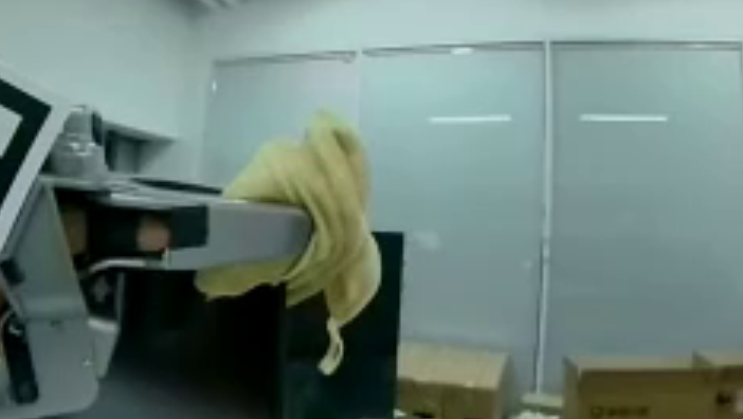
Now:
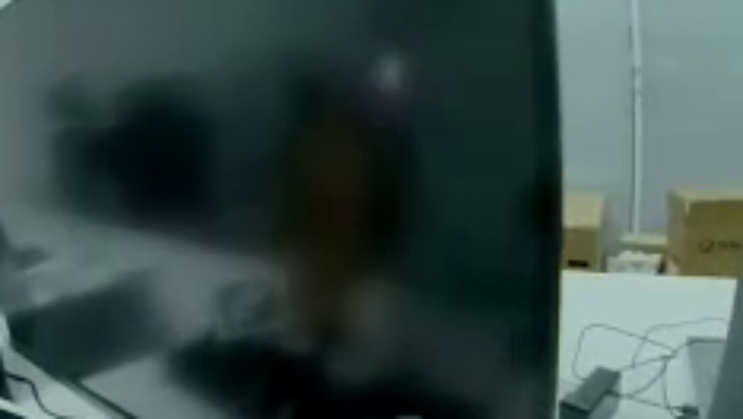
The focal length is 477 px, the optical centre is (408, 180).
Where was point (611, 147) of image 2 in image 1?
[520, 312]
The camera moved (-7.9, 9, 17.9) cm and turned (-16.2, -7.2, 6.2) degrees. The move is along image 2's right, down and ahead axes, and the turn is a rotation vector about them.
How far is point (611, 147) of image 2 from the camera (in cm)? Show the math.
In image 1: (520, 312)
Lens distortion: too large to triangulate
Depth by eye ≈ 244.8 cm
